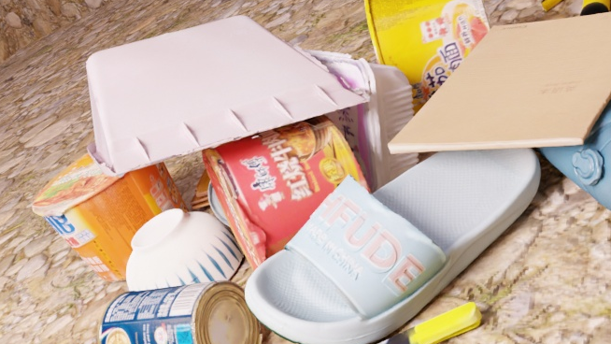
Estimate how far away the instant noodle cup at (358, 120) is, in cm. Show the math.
Edge pixels: (308, 50), (386, 184)
Physical size ~ 14.7 cm
Apparent size = sqrt((386 - 308)**2 + (184 - 50)**2) = 155 px
Focal length ~ 860 px
Depth = focal length * physical size / apparent size = 860 * 14.7 / 155 = 81.6 cm
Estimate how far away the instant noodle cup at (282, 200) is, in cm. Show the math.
Edge pixels: (221, 212), (348, 141)
Physical size ~ 12.4 cm
Apparent size = sqrt((348 - 221)**2 + (212 - 141)**2) = 145 px
Depth = focal length * physical size / apparent size = 860 * 12.4 / 145 = 73.5 cm
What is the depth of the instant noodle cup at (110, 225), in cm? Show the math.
Edge pixels: (74, 251), (162, 163)
Physical size ~ 13.6 cm
Apparent size = sqrt((162 - 74)**2 + (251 - 163)**2) = 124 px
Depth = focal length * physical size / apparent size = 860 * 13.6 / 124 = 94.3 cm
